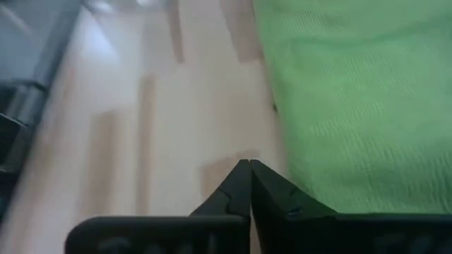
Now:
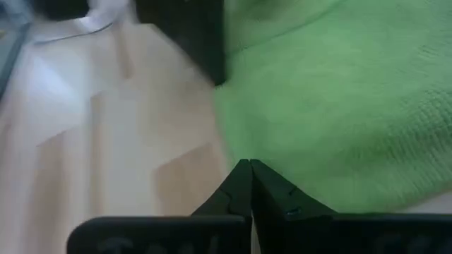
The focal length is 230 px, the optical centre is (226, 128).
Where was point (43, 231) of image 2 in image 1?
[96, 201]
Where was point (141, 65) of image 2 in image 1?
[195, 52]
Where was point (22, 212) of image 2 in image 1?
[78, 179]
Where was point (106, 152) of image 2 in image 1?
[156, 138]
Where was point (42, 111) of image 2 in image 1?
[97, 83]
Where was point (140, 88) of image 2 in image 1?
[193, 76]
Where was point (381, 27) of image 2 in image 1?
out of view
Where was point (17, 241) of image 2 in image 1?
[74, 205]
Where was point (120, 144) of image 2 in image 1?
[170, 132]
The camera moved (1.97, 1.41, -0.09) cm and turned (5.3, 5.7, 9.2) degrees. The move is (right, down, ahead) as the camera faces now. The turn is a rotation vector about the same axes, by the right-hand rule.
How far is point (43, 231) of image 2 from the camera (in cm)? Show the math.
Same point in image 1: (96, 201)
Lens distortion: small
Without the rotation = (96, 201) rotated by (-5.3, -5.7, -9.2) degrees = (75, 255)
Parallax in x = 75 − 43 = 32 px
Pixels from centre = 75 − 226 = -151 px
Depth = (focal length × move right − pixels from centre × move ahead) / parallax = (230 × 1.97 − (-151) × (-0.09)) / 32 = (453.1 − 13.59) / 32 = 439.51 / 32 = 13.7 cm
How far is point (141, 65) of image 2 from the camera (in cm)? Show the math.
Same point in image 1: (195, 52)
Lens distortion: small
Without the rotation = (195, 52) rotated by (-5.3, -5.7, -9.2) degrees = (162, 81)
Parallax in x = 162 − 141 = 21 px
Pixels from centre = 162 − 226 = -64 px
Depth = (focal length × move right − pixels from centre × move ahead) / parallax = (230 × 1.97 − (-64) × (-0.09)) / 21 = (453.1 − 5.76) / 21 = 447.34 / 21 = 21.3 cm
